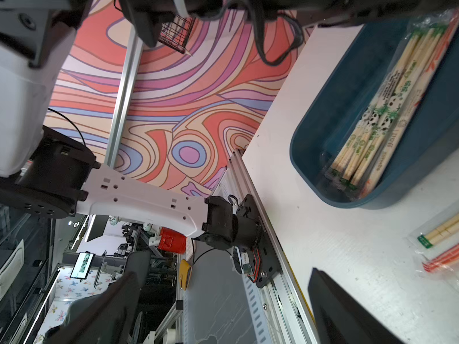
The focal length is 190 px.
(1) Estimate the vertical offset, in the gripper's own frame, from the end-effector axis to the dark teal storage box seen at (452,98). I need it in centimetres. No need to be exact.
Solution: up 6 centimetres
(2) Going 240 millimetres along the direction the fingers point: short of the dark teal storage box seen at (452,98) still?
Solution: no
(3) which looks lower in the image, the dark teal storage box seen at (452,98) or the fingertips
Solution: the fingertips
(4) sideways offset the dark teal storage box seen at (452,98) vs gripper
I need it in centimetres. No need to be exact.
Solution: right 24 centimetres
